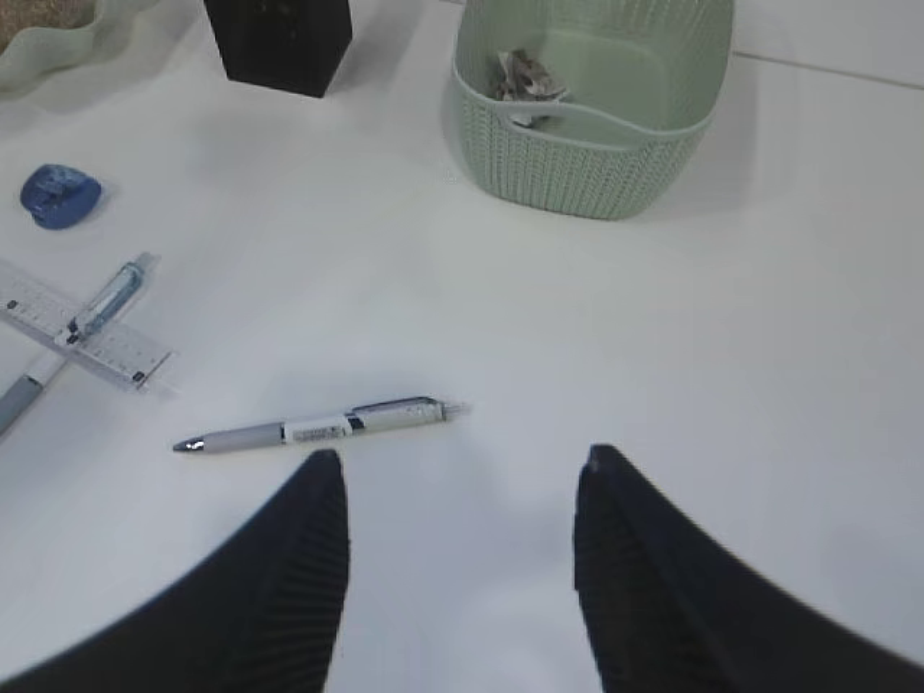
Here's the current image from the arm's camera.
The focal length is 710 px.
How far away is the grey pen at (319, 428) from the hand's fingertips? 25.9 cm, roughly.
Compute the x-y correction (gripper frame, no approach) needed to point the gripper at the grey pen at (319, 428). You'd move 6.8 cm to the left and 13.0 cm down.
